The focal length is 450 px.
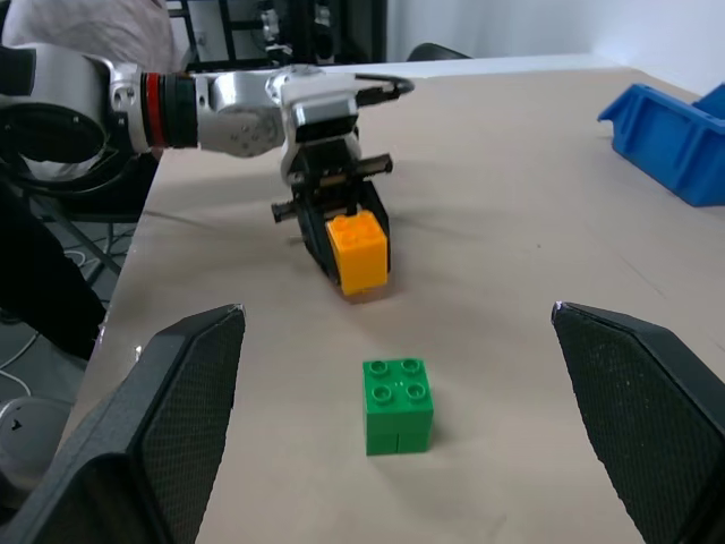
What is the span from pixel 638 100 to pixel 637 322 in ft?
1.617

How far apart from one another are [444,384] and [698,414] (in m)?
0.207

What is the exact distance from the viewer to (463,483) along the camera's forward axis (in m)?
0.218

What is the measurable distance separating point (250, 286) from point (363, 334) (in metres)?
0.099

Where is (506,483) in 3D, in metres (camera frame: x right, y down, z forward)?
(0.076, 0.105, 0.217)

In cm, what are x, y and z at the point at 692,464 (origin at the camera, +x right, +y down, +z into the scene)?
(4.8, 2.7, 6.1)

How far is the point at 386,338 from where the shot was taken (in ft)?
0.975

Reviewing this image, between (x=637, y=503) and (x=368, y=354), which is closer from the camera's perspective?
(x=637, y=503)

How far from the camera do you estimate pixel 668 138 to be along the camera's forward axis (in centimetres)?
43.4

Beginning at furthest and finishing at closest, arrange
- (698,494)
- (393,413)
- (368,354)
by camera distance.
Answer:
(368,354) → (393,413) → (698,494)

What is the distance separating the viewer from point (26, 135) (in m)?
0.301

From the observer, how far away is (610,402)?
80 mm

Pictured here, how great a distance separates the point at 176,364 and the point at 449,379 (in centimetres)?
22.2

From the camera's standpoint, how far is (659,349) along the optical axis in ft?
0.234

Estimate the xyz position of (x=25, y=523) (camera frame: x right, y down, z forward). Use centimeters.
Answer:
(-3.8, 2.9, 5.0)

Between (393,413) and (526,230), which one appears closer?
(393,413)

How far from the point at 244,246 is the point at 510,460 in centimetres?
26.0

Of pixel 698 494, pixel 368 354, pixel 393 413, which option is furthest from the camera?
pixel 368 354

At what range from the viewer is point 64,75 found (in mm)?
295

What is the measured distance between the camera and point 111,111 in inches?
12.57

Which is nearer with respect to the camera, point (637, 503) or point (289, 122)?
point (637, 503)

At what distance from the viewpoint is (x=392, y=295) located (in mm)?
330
